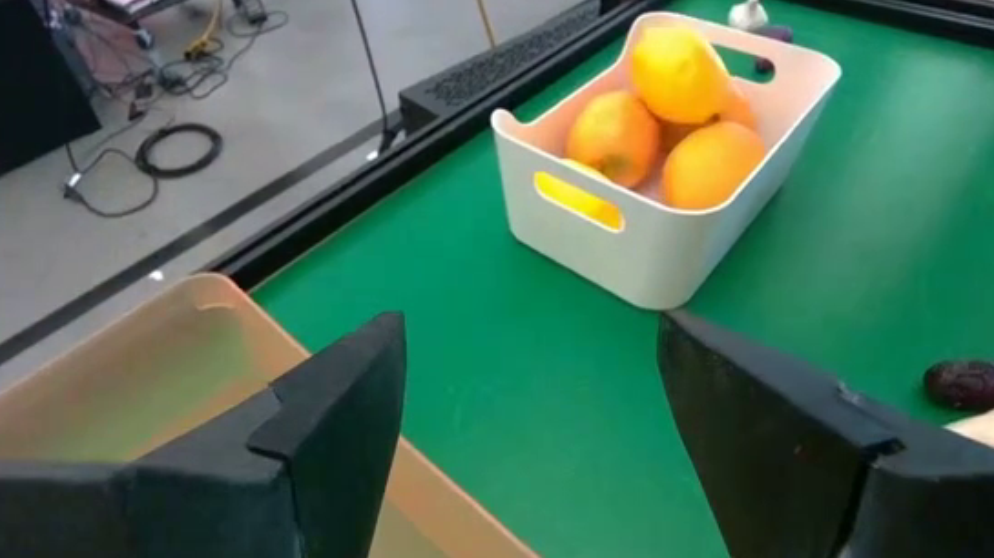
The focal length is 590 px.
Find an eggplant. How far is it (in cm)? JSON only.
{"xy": [969, 383], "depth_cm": 27.0}
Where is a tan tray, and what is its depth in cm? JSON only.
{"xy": [199, 349], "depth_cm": 28.5}
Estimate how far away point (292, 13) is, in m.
2.75
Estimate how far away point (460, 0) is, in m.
2.67
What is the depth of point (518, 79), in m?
0.50
